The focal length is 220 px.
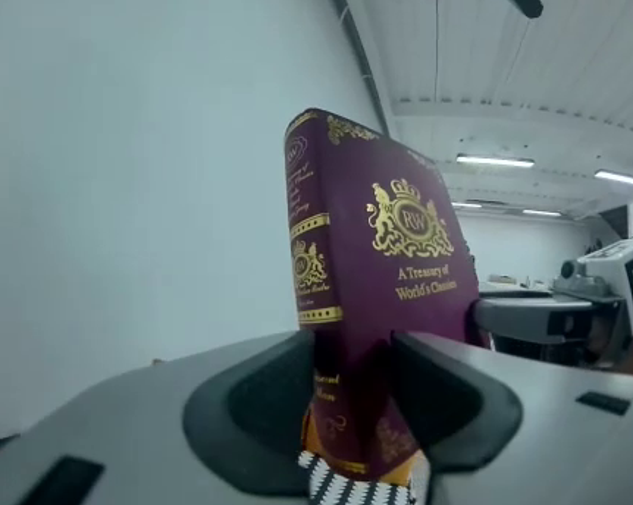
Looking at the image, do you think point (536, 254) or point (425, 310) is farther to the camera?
point (536, 254)

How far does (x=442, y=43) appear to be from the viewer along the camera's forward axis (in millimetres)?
1164

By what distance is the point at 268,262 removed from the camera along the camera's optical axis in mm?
939

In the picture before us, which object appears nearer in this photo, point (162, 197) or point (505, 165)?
point (162, 197)

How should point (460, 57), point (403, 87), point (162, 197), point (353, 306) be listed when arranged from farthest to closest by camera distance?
1. point (403, 87)
2. point (460, 57)
3. point (162, 197)
4. point (353, 306)

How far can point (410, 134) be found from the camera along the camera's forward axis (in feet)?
8.47

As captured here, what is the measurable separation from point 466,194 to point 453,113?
8.464 feet

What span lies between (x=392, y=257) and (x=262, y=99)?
892 millimetres

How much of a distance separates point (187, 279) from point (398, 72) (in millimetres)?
2391

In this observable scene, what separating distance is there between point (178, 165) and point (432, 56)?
216.9 centimetres

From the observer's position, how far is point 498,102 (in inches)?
58.33

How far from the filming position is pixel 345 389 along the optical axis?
95mm

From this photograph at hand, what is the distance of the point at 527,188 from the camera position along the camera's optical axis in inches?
110.55

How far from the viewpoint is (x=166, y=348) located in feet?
1.82

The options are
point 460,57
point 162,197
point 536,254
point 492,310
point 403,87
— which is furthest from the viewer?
point 536,254

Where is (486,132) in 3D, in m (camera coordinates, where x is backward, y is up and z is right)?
(-2.000, 1.456, 2.076)

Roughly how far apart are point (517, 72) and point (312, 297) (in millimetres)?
2515

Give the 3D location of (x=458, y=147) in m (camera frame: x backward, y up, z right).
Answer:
(-2.509, 1.467, 1.988)

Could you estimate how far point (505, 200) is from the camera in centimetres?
341.7

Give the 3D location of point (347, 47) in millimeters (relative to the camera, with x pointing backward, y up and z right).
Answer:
(-1329, 1630, 193)

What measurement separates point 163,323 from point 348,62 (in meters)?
2.02

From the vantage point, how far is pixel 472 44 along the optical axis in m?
1.06
